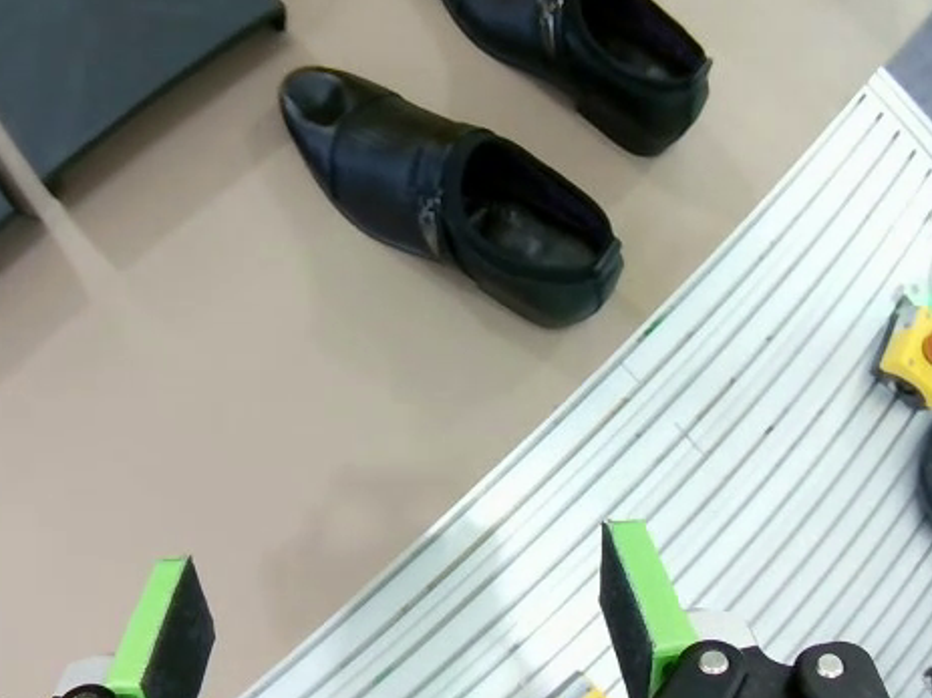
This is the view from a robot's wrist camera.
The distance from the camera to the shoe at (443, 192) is 43.0 centimeters.
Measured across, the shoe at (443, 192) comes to 9.2 centimeters.
